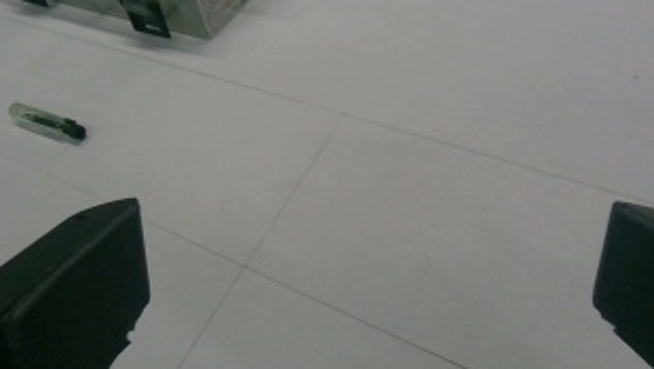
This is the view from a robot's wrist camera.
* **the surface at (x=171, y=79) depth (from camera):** 27 centimeters
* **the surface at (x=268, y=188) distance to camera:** 21 centimeters
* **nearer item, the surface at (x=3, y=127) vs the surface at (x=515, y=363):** the surface at (x=515, y=363)
